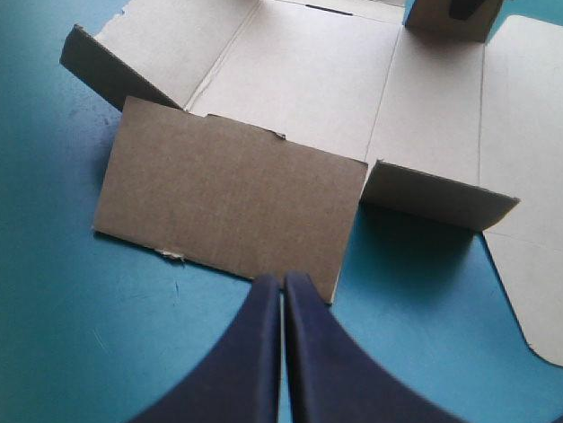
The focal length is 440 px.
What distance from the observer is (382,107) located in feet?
1.503

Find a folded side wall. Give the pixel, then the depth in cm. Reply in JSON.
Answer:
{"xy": [438, 195], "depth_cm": 32.9}

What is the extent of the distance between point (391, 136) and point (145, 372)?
29.8 cm

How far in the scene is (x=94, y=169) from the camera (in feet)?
1.206

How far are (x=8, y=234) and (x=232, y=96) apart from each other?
23.1 cm

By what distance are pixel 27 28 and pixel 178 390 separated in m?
0.554

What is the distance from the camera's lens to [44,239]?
321mm

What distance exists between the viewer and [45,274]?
0.996 feet

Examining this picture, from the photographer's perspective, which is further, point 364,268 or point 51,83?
point 51,83

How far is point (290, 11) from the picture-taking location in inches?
22.28

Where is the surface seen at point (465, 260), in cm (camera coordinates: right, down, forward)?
(13.9, 3.7, 34.2)

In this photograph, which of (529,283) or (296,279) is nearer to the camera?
(296,279)

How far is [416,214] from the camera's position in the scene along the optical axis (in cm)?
36.5

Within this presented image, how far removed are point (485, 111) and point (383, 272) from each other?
24.8 centimetres

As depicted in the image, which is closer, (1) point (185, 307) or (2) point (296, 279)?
(2) point (296, 279)

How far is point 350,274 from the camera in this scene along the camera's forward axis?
32.5 centimetres

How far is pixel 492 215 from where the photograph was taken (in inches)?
13.17

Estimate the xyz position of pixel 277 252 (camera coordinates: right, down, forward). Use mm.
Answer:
(-3, 29, 309)
